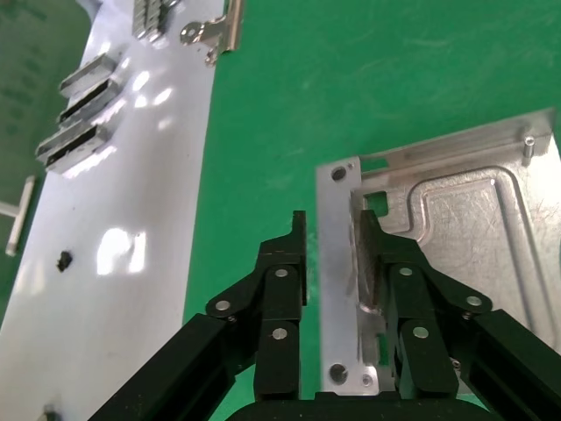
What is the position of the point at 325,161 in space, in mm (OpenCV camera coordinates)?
(28, -30, 235)

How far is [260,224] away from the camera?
244 mm

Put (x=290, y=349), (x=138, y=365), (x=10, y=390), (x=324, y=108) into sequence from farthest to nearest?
(x=10, y=390) > (x=138, y=365) > (x=324, y=108) > (x=290, y=349)

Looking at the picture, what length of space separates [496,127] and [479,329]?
0.122 m

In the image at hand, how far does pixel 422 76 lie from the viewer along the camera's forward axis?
0.220 metres

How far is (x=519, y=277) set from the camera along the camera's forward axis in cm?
15.8

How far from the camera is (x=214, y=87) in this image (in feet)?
1.053

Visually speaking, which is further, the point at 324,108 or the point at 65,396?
the point at 65,396

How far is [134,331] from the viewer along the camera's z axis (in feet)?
1.508

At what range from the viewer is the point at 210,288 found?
0.809 ft

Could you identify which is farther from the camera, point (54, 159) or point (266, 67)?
point (54, 159)

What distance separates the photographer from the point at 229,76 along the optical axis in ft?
1.036

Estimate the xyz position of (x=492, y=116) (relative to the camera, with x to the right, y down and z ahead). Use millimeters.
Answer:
(110, -49, 190)

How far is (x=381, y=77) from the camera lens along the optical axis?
23.6 centimetres

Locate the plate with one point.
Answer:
[479,228]

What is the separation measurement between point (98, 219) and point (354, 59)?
0.460 metres

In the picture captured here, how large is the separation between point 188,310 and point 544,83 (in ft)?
0.788

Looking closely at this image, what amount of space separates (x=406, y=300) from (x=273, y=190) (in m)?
0.154
